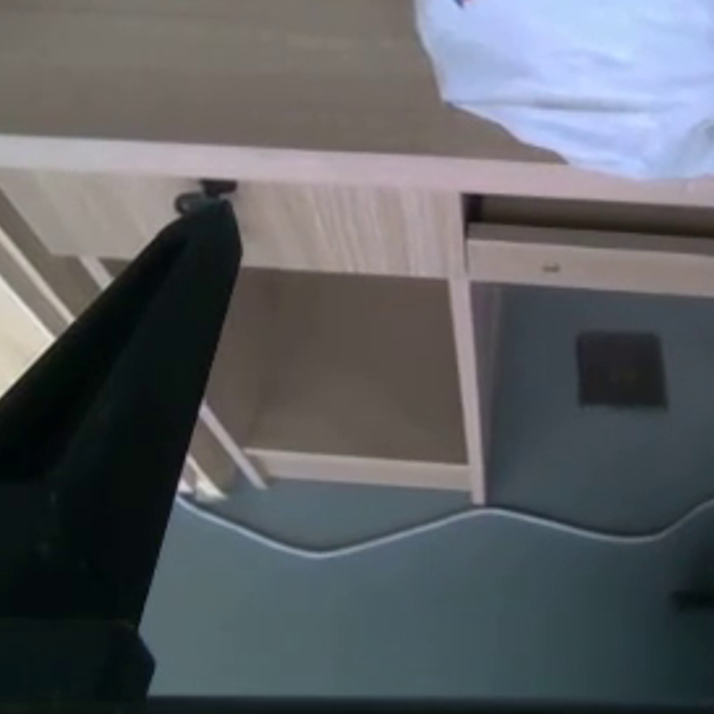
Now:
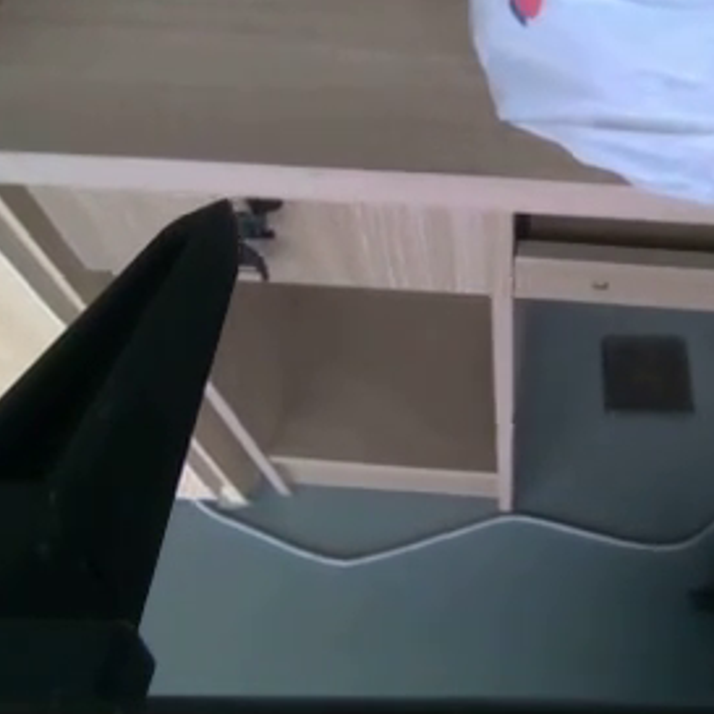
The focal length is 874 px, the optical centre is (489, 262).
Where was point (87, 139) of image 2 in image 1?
[43, 121]
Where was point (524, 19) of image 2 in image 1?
[461, 1]
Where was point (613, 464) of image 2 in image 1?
[586, 457]
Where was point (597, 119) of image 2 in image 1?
[535, 99]
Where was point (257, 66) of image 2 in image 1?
[211, 51]
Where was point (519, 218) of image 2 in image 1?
[468, 199]
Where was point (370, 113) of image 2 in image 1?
[319, 96]
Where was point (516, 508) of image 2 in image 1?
[489, 501]
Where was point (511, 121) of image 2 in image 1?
[453, 102]
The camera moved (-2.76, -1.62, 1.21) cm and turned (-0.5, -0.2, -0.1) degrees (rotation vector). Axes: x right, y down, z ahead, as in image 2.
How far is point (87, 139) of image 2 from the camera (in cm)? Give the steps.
In image 1: (43, 121)
Lens distortion: small
With the camera's turn undone = (43, 121) rotated by (0.5, 0.2, 0.1) degrees = (46, 113)
Disparity in x = 46 - 87 = -41 px
Pixels from centre = 46 - 489 = -443 px
Depth = (focal length × move right - pixels from centre × move ahead) / disparity = (874 × (-2.76) - (-443) × 1.21) / (-41) = (-2412.24 - (-536.03)) / (-41) = -1876.21 / (-41) = 45.8 cm
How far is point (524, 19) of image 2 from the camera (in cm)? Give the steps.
In image 1: (461, 1)
Lens distortion: small
With the camera's turn undone = (461, 1) rotated by (0.5, 0.2, 0.1) degrees = (464, -7)
Disparity in x = 464 - 524 = -60 px
Pixels from centre = 464 - 489 = -25 px
Depth = (focal length × move right - pixels from centre × move ahead) / disparity = (874 × (-2.76) - (-25) × 1.21) / (-60) = (-2412.24 - (-30.25)) / (-60) = -2381.99 / (-60) = 39.7 cm
